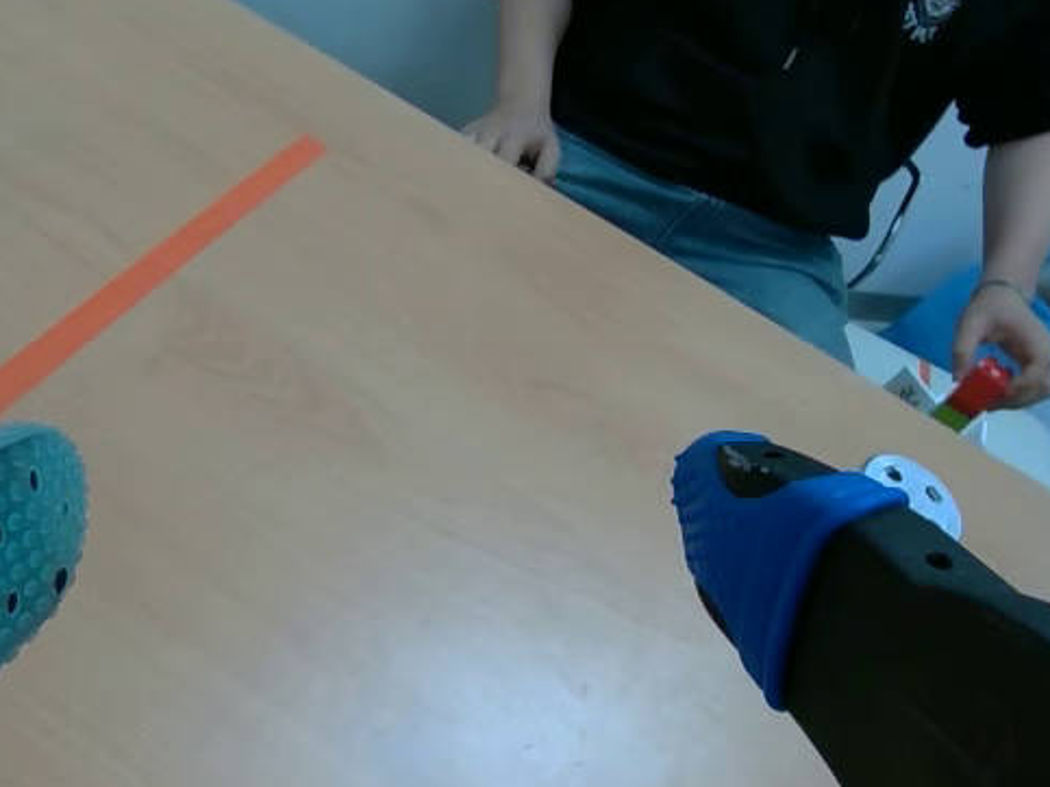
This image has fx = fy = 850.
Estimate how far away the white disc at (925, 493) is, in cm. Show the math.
Physical size ~ 7.2 cm
Edges: (877, 456), (960, 520)
Size in pixels = sqrt((960 - 877)**2 + (520 - 456)**2) = 105 px
Distance from the camera = focal length * physical size / size in pixels = 850 * 7.2 / 105 = 58.3 cm
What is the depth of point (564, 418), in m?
0.522
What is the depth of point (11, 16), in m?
0.575
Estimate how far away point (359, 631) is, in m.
0.398
